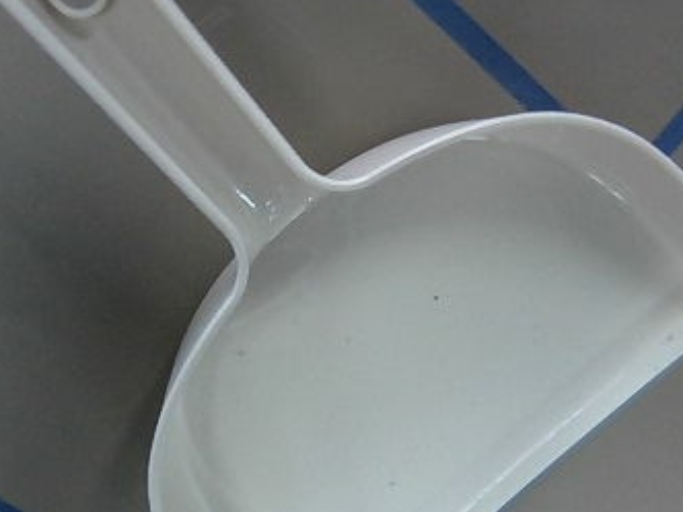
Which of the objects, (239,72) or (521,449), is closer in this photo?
(239,72)

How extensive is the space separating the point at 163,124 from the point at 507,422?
0.570 ft

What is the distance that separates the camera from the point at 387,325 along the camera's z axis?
1.168 feet

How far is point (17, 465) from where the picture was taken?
340 millimetres

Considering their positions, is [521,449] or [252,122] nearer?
[252,122]

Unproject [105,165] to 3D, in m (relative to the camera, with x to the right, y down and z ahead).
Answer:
(-0.078, -0.030, 0.322)

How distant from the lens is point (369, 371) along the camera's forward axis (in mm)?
359

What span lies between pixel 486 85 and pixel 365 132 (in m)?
0.046

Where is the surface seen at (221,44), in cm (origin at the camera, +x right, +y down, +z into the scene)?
(-4.0, -7.0, 32.1)

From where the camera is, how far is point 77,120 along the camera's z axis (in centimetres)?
31.7

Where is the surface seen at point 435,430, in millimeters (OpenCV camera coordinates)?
(36, 68, 370)

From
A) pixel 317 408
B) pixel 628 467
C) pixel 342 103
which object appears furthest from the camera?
pixel 628 467

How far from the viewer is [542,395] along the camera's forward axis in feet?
1.233

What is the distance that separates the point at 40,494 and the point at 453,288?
0.555 feet

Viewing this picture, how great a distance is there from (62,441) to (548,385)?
18.5 cm

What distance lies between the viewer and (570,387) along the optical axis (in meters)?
0.378

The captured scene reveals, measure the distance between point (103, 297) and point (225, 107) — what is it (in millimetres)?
78

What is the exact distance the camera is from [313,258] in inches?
13.57

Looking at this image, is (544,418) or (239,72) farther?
(544,418)

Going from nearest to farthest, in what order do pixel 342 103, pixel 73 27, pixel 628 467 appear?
pixel 73 27
pixel 342 103
pixel 628 467

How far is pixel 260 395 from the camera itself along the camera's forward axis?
352 mm

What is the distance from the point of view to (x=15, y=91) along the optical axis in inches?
12.23

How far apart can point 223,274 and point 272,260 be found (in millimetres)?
18
